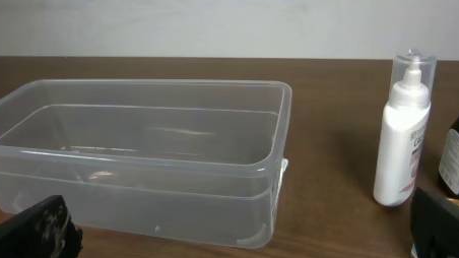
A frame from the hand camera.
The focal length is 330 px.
Input: Which side of the white bottle at (406, 110) do I nudge, right or left, so it ends up farther from the middle of the image?
[A] left
[B] right
Output: A
Input: Tapping the white bottle at (406, 110) on its right edge sends it which way, toward the centre or away from the centre of the image?
[A] away from the centre
[B] toward the centre
Output: B
